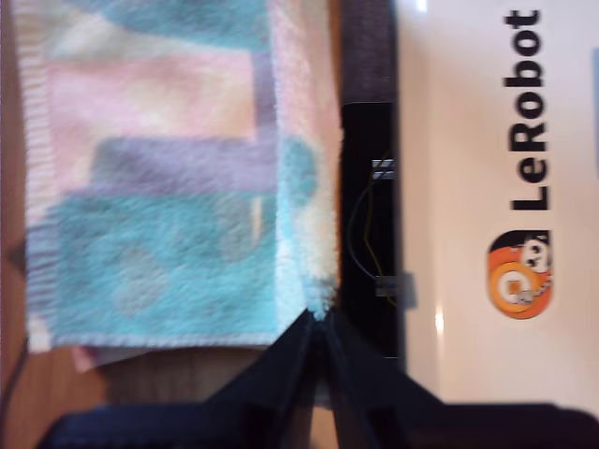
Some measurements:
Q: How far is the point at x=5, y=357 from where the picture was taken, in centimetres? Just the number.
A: 22.5
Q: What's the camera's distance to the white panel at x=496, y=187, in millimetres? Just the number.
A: 234
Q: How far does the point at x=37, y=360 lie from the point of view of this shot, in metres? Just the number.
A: 0.225
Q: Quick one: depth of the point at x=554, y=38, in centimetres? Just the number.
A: 24.0
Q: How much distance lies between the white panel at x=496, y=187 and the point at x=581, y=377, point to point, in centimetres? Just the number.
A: 11.3
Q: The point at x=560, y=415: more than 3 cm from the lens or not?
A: yes
